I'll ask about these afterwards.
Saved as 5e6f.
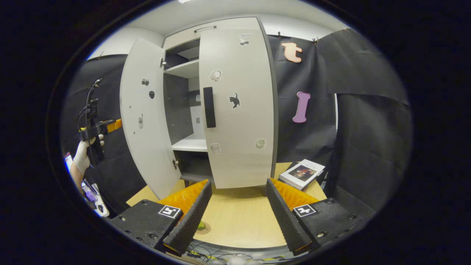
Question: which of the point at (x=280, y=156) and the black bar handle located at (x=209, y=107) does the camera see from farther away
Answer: the point at (x=280, y=156)

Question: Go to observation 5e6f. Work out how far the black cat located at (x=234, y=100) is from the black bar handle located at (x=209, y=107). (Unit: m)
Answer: 0.08 m

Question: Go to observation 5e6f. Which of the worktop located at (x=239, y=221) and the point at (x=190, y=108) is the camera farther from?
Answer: the point at (x=190, y=108)

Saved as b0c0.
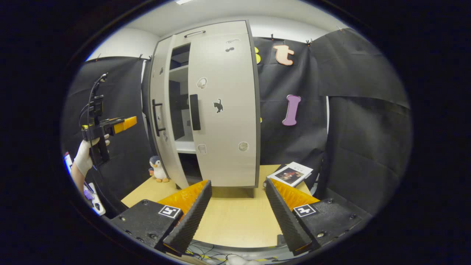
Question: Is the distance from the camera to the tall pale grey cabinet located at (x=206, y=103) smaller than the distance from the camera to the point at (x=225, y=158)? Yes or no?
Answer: yes

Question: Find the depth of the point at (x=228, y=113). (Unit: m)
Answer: 0.39 m

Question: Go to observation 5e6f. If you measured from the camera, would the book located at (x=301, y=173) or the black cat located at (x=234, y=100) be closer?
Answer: the black cat

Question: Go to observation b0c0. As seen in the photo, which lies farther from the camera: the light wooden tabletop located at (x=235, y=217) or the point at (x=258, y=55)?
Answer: the point at (x=258, y=55)

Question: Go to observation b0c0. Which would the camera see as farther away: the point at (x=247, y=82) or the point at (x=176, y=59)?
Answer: the point at (x=176, y=59)

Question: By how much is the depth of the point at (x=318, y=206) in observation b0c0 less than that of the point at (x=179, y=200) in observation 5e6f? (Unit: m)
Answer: 0.03 m

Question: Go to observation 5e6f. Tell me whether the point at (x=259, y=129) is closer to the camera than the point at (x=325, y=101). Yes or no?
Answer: yes

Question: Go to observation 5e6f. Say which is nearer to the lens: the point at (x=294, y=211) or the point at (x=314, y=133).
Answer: the point at (x=294, y=211)

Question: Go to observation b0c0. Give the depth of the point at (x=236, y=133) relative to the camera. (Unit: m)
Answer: 0.41 m

